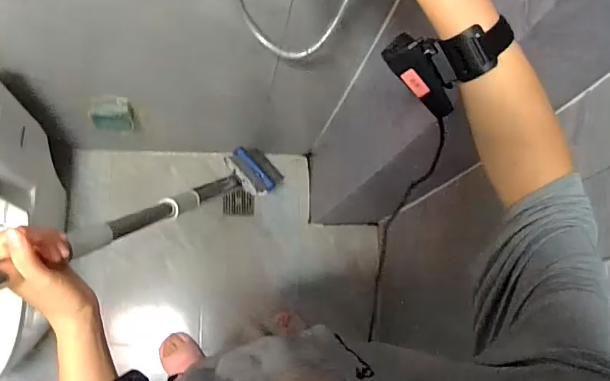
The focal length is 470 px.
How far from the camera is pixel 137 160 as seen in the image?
1329 mm

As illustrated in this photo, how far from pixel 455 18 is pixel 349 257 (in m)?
1.059

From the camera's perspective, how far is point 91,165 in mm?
1309

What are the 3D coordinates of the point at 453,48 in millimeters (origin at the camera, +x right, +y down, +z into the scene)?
(113, -97, 325)

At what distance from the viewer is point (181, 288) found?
1246mm

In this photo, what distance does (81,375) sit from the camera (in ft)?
1.177

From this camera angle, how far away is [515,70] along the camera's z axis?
0.314 metres

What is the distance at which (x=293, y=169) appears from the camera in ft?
4.668

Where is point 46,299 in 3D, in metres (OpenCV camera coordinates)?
(-0.201, 0.095, 0.333)

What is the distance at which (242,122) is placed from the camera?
1.194 m

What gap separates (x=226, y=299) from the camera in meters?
1.256

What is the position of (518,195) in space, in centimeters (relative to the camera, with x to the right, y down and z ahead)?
(16.7, 0.9, 34.0)

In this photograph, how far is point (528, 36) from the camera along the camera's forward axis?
429 millimetres

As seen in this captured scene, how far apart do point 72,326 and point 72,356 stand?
3.0 centimetres
